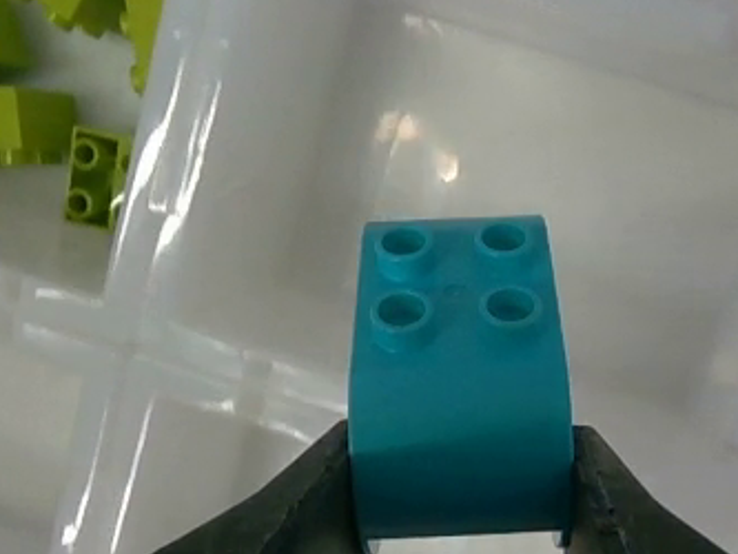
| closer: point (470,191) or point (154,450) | point (154,450) |
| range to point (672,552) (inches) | 3.3 |
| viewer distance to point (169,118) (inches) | 8.8 |
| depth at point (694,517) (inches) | 9.2 |
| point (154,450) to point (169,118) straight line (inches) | 3.4 |
